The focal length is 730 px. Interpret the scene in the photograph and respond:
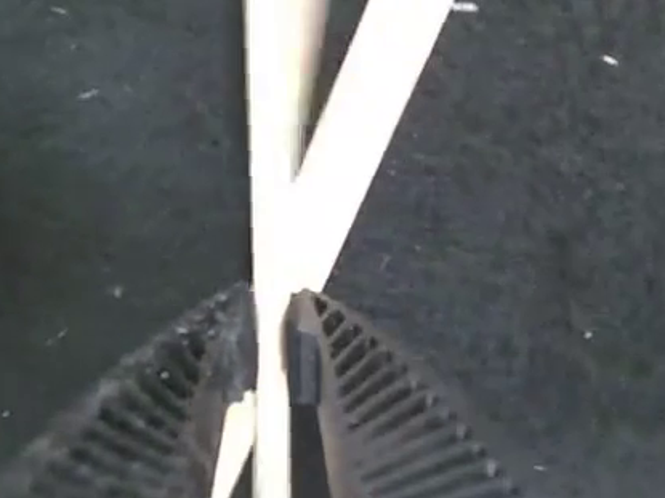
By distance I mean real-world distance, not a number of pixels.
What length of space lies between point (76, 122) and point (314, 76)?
0.039 m

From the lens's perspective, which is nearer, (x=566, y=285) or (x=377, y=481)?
(x=377, y=481)

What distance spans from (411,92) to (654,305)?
2.21 inches

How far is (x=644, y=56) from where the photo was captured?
11.4 centimetres

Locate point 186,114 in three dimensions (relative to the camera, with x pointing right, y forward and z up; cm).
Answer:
(-2.3, 11.5, 2.1)

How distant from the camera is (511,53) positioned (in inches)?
4.44

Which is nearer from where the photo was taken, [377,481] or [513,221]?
[377,481]

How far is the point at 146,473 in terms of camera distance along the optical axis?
0.089 metres

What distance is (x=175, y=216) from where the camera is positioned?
0.119 m

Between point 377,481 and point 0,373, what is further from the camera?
point 0,373

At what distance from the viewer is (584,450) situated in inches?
5.27

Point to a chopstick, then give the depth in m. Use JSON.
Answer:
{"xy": [279, 84], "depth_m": 0.110}

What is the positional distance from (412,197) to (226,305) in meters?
0.035

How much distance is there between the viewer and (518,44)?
112 mm

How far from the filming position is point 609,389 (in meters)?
0.131

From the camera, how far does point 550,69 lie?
11.4 cm

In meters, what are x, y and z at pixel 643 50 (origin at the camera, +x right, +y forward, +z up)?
(0.048, 0.114, 0.031)
